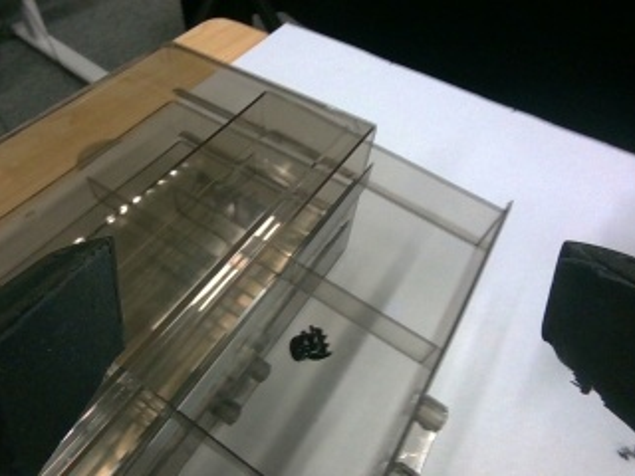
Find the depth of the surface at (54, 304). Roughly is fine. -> 6 cm
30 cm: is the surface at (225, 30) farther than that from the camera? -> yes
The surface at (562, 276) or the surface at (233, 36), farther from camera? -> the surface at (233, 36)
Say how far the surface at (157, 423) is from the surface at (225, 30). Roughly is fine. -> 45 cm
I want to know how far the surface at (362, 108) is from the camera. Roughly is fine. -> 39 cm
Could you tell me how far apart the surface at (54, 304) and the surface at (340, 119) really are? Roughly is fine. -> 17 cm
